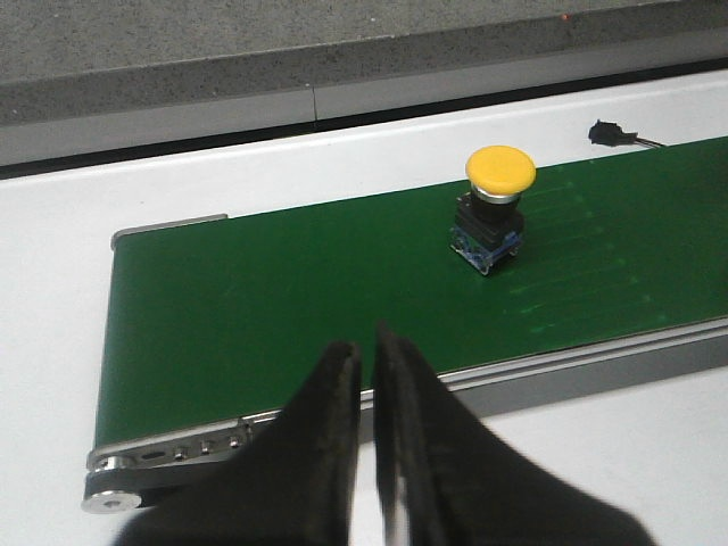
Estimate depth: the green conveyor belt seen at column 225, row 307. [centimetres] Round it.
35 centimetres

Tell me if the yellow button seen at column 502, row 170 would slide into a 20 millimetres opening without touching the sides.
no

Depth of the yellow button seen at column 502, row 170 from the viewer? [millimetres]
297 millimetres

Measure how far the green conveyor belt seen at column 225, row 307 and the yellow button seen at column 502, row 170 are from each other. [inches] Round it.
7 inches

